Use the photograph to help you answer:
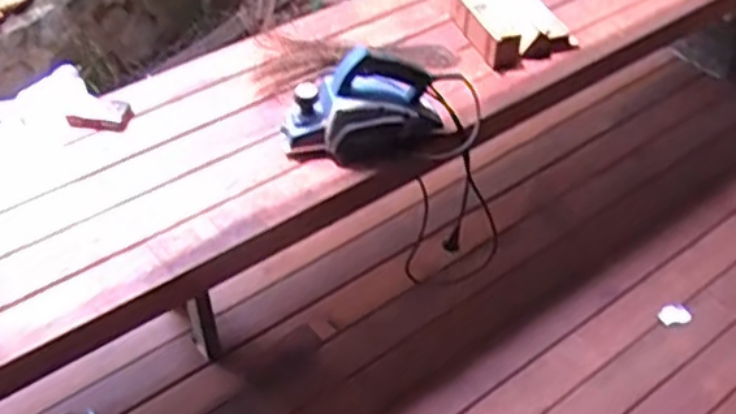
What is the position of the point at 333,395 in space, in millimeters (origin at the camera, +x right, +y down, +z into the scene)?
(-63, 345, 1440)

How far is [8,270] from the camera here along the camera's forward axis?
108.5 centimetres

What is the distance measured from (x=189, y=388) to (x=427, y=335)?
1.534 ft

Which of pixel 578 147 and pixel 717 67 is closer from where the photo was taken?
pixel 578 147

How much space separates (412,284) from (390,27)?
0.550 m

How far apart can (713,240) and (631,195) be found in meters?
0.218

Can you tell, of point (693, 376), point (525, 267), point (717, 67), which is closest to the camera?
point (693, 376)

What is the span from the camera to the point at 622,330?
1624 millimetres

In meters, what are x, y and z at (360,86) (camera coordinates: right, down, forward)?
(-0.012, -0.202, 1.320)

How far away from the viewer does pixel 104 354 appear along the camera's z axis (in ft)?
4.713

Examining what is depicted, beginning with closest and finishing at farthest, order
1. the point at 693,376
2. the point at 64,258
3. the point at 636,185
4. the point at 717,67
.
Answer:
1. the point at 64,258
2. the point at 693,376
3. the point at 636,185
4. the point at 717,67

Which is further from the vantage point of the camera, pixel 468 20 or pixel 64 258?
pixel 468 20

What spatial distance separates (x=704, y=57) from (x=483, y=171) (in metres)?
0.862

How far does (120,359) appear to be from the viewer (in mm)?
1447

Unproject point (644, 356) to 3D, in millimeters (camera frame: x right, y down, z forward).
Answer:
(555, 299, 1578)

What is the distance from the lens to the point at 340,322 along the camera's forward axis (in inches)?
62.25

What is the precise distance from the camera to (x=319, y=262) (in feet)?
5.470

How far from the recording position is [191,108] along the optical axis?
1436 mm

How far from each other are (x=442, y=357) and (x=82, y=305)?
2.376ft

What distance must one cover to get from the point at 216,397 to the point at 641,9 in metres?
1.260

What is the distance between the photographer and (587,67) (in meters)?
1.633

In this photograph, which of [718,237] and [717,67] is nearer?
[718,237]

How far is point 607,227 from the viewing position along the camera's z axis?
186.6 centimetres
